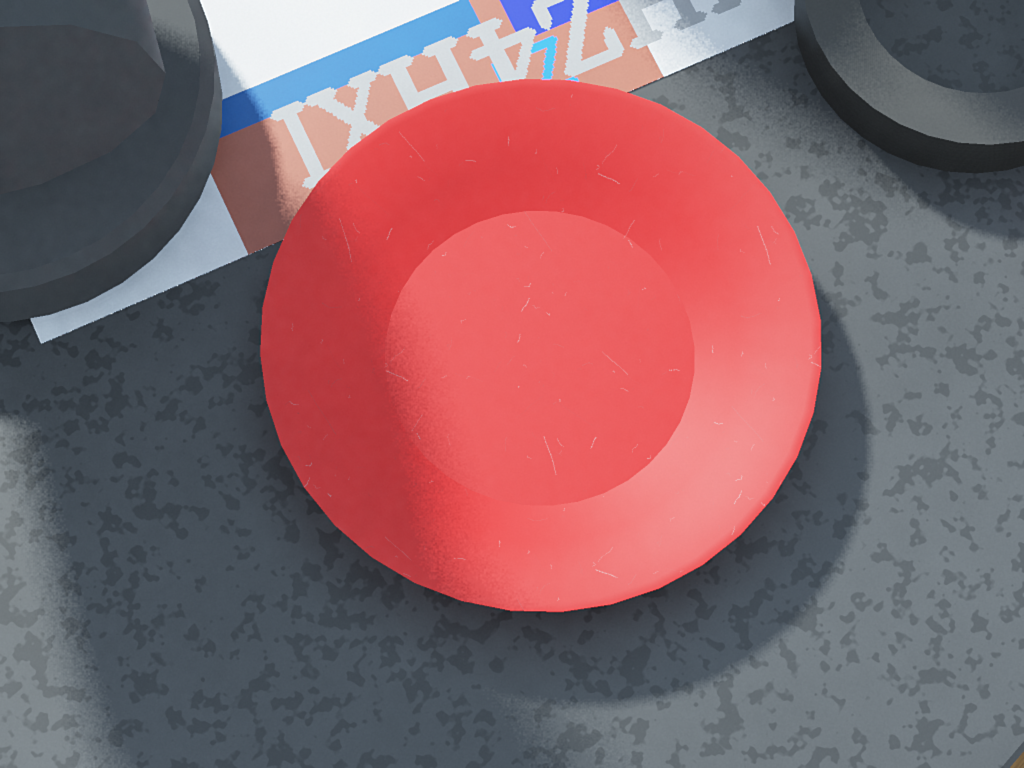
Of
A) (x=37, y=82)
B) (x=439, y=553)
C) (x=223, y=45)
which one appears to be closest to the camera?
(x=37, y=82)

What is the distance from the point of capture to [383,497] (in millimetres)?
809

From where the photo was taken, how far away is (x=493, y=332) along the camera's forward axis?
32.91 inches

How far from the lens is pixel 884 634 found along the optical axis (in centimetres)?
81.3

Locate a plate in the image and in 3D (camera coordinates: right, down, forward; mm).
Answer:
[540,345], at (9, -12, 835)

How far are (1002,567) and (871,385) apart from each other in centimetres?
6.9

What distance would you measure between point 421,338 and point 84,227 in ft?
0.356

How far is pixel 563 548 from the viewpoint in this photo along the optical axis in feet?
2.651

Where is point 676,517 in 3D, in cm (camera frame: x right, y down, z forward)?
(4.9, 4.0, 80.9)

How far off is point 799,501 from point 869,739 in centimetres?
7.6

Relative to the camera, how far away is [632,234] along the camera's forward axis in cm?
84.6

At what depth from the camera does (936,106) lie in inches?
33.01

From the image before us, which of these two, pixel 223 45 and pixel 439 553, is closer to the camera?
pixel 439 553

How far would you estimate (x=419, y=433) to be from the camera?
826 millimetres

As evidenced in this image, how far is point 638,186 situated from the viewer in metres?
0.844

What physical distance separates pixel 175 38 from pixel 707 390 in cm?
19.6

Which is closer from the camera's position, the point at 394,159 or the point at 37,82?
the point at 37,82

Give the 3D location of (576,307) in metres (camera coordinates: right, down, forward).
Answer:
(0.020, -0.024, 0.839)
